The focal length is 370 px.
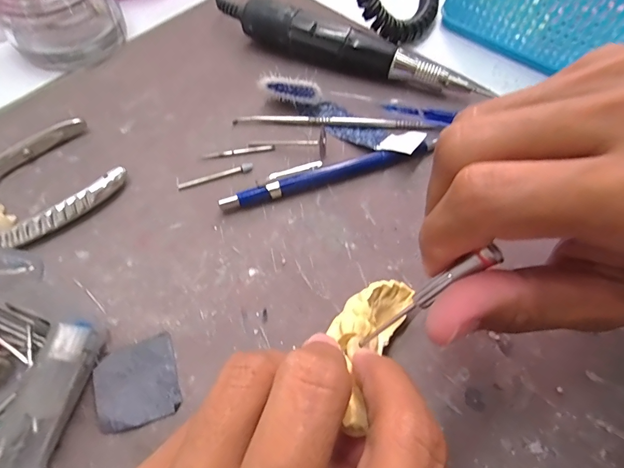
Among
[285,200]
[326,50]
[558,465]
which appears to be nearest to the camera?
[558,465]

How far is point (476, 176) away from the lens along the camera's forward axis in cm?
9.5

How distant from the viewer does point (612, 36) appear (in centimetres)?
22.4

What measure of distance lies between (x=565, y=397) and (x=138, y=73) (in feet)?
0.985

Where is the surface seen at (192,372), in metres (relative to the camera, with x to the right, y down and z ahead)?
(-0.051, 0.059, 0.158)

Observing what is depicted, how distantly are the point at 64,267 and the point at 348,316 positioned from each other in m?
0.140

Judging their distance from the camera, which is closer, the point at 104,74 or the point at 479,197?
the point at 479,197

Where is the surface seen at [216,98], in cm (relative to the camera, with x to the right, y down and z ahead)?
(-6.3, -8.9, 24.0)

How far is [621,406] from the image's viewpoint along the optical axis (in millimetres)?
158

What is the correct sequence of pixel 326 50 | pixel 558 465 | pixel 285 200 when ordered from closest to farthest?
pixel 558 465
pixel 285 200
pixel 326 50

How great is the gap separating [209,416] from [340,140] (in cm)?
17.2

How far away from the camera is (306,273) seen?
18.2cm

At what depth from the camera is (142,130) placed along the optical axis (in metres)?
0.224

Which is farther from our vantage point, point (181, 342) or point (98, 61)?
point (98, 61)

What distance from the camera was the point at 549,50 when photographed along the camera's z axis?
249 mm

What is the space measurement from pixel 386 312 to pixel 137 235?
12.9cm

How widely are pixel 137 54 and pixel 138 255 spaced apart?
6.43 inches

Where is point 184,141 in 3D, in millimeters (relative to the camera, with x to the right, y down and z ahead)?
(-77, -56, 221)

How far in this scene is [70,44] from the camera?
0.248 m

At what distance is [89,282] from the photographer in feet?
0.577

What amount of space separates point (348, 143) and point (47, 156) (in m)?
0.177

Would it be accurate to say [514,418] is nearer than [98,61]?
Yes

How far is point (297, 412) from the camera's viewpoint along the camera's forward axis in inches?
3.12
